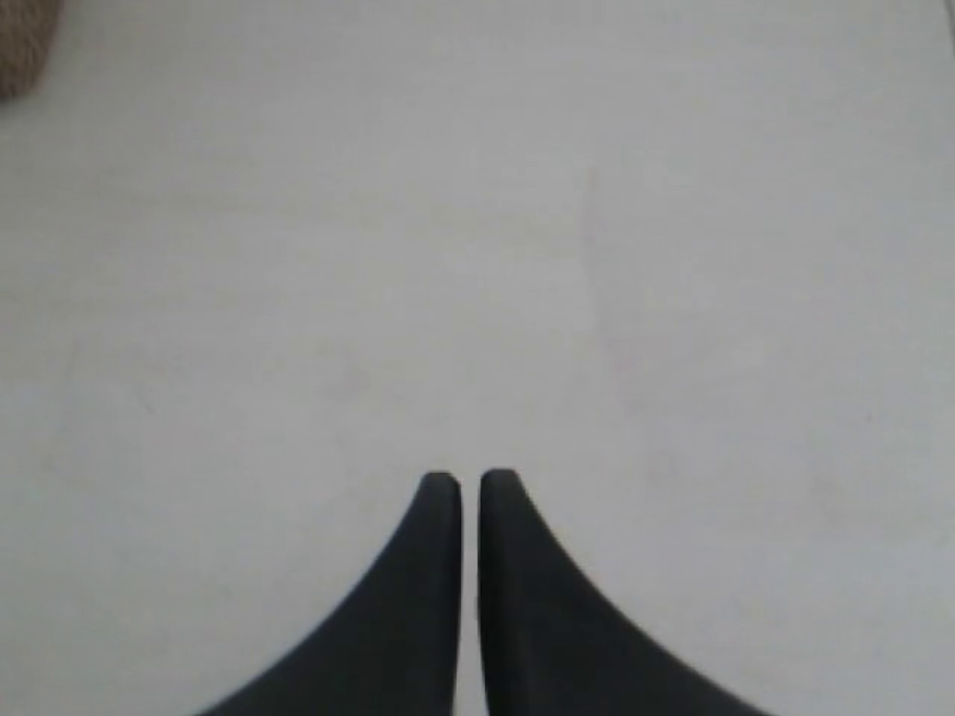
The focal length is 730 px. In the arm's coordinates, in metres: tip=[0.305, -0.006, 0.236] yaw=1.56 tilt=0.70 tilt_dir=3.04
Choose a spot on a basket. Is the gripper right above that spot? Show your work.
Basket: pixel (32, 52)
Spot straight below the gripper: (419, 567)
Offset right in the picture ≈ -0.214 m
Offset up in the picture ≈ 0.251 m
Picture right, in the arm's axes = (cos(yaw), sin(yaw)) = (cos(1.56), sin(1.56)) = (0.011, 1.000)
Picture up, in the arm's axes = (-sin(yaw), cos(yaw)) = (-1.000, 0.011)
Move = offset right × picture right + offset up × picture up = -0.214 × (0.011, 1.000) + 0.251 × (-1.000, 0.011) = (-0.253, -0.211) m
Target = tip + move = (0.305, -0.006) + (-0.253, -0.211) = (0.052, -0.217) m
Length of the move = √((-0.253)² + (-0.211)²) = 0.329 m
Lined up (within 0.02 m)? 0.329 ≥ 0.02, so no
